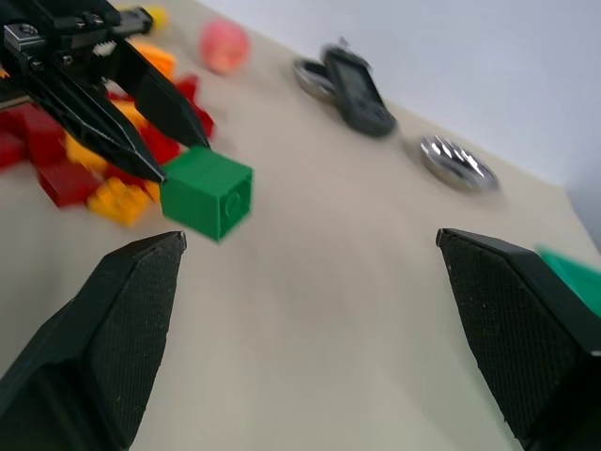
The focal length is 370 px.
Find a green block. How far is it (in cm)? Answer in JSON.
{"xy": [208, 188], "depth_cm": 18.2}
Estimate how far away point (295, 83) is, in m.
0.64
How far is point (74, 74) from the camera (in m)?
0.18
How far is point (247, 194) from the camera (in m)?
0.21
